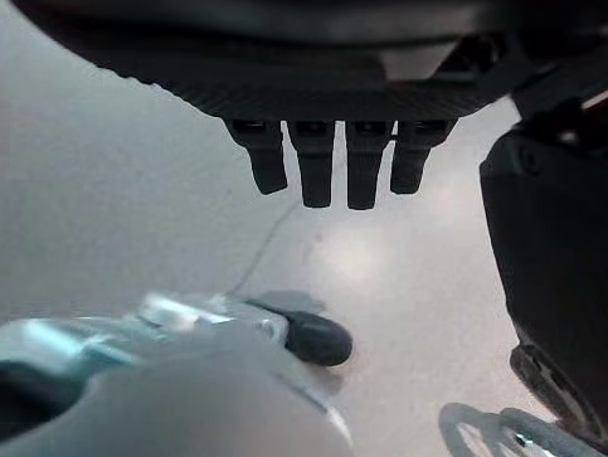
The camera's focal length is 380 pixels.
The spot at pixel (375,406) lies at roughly 55.0 cm from the camera.
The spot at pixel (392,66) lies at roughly 5.9 cm from the camera.
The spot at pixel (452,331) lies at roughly 56.5 cm from the camera.
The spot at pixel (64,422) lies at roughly 14.4 cm from the camera.
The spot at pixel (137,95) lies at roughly 68.2 cm from the camera.
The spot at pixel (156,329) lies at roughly 21.5 cm from the camera.
